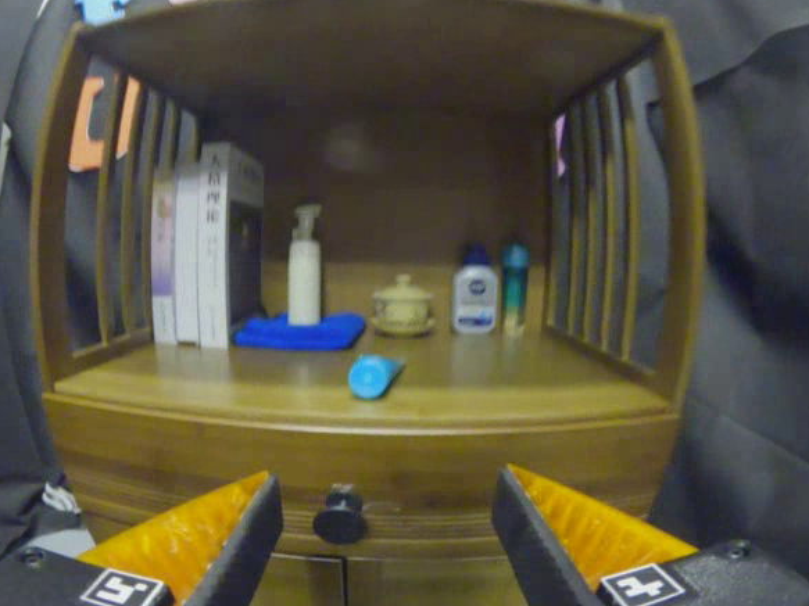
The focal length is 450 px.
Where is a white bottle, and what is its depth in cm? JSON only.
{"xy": [303, 248], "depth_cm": 54.1}
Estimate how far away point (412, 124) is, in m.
0.567
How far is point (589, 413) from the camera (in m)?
0.254
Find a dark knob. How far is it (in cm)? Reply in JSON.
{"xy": [340, 526], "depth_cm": 22.5}
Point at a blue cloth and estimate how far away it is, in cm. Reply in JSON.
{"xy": [335, 332], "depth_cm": 46.7}
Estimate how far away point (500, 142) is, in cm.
56.8
